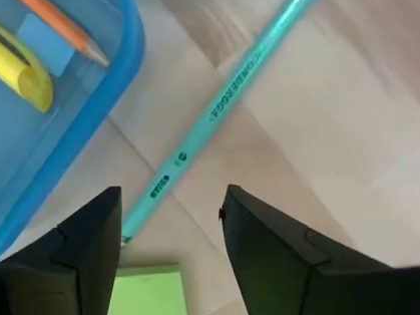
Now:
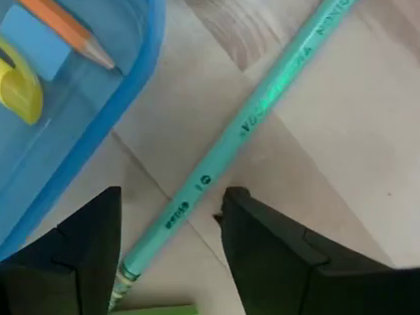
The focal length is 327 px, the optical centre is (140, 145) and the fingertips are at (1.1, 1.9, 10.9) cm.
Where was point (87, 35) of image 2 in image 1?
[87, 38]
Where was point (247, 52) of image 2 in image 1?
[219, 51]
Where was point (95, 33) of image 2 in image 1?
[94, 37]
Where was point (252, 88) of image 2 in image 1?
[221, 81]
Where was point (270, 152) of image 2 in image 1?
[235, 135]
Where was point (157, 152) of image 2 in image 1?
[145, 134]
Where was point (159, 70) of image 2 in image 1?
[147, 66]
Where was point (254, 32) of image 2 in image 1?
[225, 34]
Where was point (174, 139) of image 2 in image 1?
[158, 124]
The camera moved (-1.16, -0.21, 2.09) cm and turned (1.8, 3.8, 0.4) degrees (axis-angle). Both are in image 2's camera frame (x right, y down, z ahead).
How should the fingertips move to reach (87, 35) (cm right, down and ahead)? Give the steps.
Same point in image 1: (87, 38)
Lens distortion: small
Corrected for the turn = (87, 38) rotated by (-1.8, -3.8, -0.4) degrees = (64, 48)
Disparity in x = 64 - 87 = -23 px
Pixels from centre = 64 - 140 = -76 px
Depth = (focal length · move right - pixels from centre · move ahead) / disparity = (327 · (-1.16) - (-76) · 2.09) / (-23) = (-379.32 - (-158.84)) / (-23) = -220.48 / (-23) = 9.6 cm
Right of the camera = (x - centre x) · depth / focal length = (87 - 140) · 9.6 / 327 = -1.6 cm
Down from the camera = (y - centre y) · depth / focal length = (35 - 145) · 9.6 / 327 = -3.2 cm
From the fingertips = (right, down, depth) - fingertips = (-1.6, -3.2, 9.6) - (1.1, 1.9, 10.9) = (-2.7, -5.1, -1.3) cm
Between the fingers? no
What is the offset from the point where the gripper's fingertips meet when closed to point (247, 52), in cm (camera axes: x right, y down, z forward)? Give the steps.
Same point in image 1: (219, 51)
Lens distortion: small
Corrected for the turn = (219, 51) rotated by (-1.8, -3.8, -0.4) degrees = (195, 63)
Disparity in x = 195 - 247 = -52 px
Pixels from centre = 195 - 140 = 55 px
Depth = (focal length · move right - pixels from centre · move ahead) / disparity = (327 · (-1.16) - 55 · 2.09) / (-52) = (-379.32 - 114.95) / (-52) = -494.27 / (-52) = 9.5 cm
Right of the camera = (x - centre x) · depth / focal length = (247 - 140) · 9.5 / 327 = 3.1 cm
Down from the camera = (y - centre y) · depth / focal length = (52 - 145) · 9.5 / 327 = -2.7 cm
From the fingertips = (right, down, depth) - fingertips = (3.1, -2.7, 9.5) - (1.1, 1.9, 10.9) = (2.0, -4.6, -1.4) cm
Between the fingers? no
